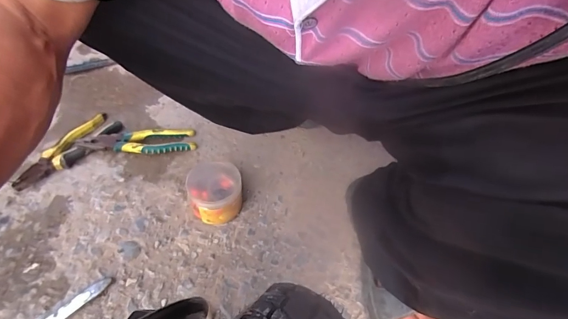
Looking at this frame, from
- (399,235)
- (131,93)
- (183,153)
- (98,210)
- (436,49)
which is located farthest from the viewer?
(131,93)

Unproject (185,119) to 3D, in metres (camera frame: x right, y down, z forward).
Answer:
(-0.200, -0.080, 0.680)

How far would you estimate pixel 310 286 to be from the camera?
493mm

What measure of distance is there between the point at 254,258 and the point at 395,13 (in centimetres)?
40.5

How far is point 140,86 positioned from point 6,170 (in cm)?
52.0

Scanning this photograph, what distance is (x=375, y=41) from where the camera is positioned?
233 millimetres

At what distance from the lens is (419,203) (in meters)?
0.340

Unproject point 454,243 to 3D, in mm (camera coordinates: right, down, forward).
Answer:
(139, 69, 283)

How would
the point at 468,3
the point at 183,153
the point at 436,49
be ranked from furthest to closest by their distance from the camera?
the point at 183,153 > the point at 436,49 > the point at 468,3

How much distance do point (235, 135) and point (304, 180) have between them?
166mm

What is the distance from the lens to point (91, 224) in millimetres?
526

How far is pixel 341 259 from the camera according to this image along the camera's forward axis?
528mm

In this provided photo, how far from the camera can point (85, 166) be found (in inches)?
22.82

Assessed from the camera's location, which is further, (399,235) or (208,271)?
(208,271)

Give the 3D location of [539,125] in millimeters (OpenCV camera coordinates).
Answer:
(146, -19, 198)

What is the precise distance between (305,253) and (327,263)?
36mm

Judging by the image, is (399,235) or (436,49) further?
(399,235)

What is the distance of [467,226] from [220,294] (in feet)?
1.122

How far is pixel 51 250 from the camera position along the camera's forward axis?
49.3 centimetres

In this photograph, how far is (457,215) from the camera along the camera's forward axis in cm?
28.7

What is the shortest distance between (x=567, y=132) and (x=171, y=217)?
50.8cm

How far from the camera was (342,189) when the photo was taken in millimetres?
616
